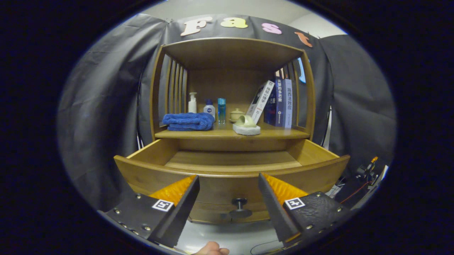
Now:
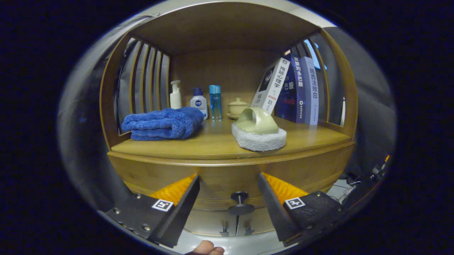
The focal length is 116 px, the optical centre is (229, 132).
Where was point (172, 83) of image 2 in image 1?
[191, 93]
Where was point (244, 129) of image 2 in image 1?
[239, 125]
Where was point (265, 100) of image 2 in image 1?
[255, 110]
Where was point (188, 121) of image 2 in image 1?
[209, 120]
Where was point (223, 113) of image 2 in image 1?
[226, 118]
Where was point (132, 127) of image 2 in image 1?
[172, 122]
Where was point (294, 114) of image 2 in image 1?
[274, 121]
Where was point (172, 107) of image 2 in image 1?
[190, 111]
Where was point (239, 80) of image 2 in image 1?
[239, 94]
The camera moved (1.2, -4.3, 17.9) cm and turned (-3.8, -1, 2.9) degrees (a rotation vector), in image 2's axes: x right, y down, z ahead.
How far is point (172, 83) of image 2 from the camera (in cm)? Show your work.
Same point in image 1: (191, 93)
Lens distortion: too large to triangulate
Depth ≈ 36.5 cm
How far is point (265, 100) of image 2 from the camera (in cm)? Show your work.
Same point in image 1: (255, 110)
Lens distortion: too large to triangulate
Depth ≈ 30.0 cm
